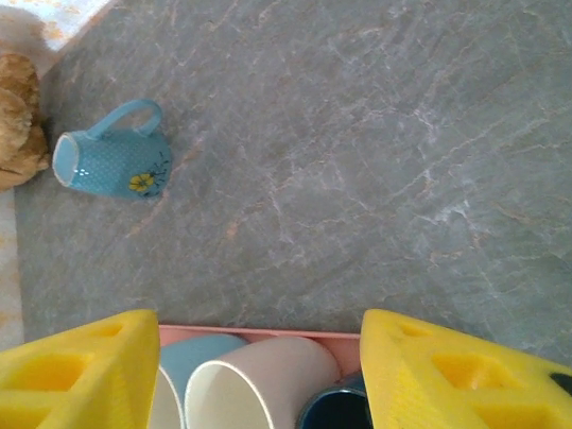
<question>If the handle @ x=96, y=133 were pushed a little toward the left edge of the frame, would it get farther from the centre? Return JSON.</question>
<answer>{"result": "yes"}</answer>
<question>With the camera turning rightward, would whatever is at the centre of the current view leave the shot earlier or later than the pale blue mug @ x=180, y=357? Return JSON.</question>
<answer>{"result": "later"}</answer>
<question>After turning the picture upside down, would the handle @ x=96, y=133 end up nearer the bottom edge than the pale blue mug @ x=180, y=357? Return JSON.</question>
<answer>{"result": "yes"}</answer>
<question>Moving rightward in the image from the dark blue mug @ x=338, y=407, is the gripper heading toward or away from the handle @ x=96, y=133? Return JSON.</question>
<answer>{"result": "away from"}</answer>
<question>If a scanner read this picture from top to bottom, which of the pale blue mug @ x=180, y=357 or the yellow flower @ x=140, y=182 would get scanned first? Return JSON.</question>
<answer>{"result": "the yellow flower"}</answer>
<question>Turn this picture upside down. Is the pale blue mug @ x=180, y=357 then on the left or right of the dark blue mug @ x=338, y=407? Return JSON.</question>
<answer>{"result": "right"}</answer>
